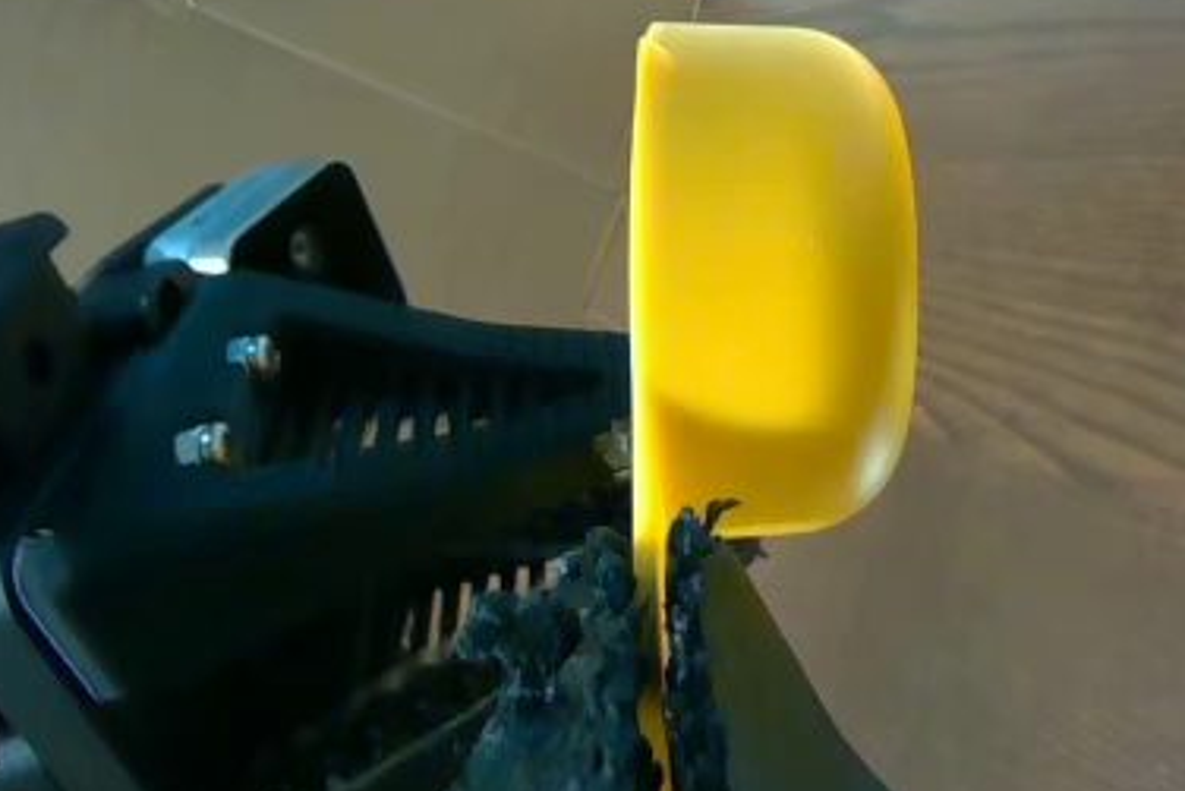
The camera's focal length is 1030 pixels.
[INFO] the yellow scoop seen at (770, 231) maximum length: 2.1 inches
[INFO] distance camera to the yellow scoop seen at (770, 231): 4.1 inches
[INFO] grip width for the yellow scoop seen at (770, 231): 1.2 inches
